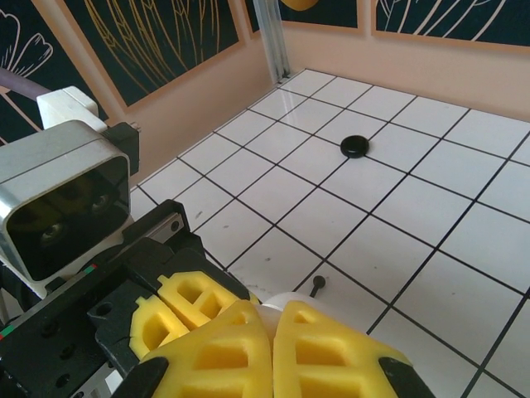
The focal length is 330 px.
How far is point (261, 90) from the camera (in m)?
0.871
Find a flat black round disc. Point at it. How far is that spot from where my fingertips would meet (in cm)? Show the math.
Where the fingertips would meet: pixel (272, 323), depth ≈ 9.3 cm
Flat black round disc: pixel (356, 147), depth ≈ 55.5 cm
Forward = object depth - fingertip depth = 55.5 - 9.3 = 46.2 cm
Right of the fingertips ≈ 15.4 cm
Down from the fingertips ≈ -12.8 cm
Total distance = √(forward² + right² + down²) = √(46.2² + 15.4² + (-12.8)²) = 50.4 cm
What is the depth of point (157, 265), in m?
0.142
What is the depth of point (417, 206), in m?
0.462
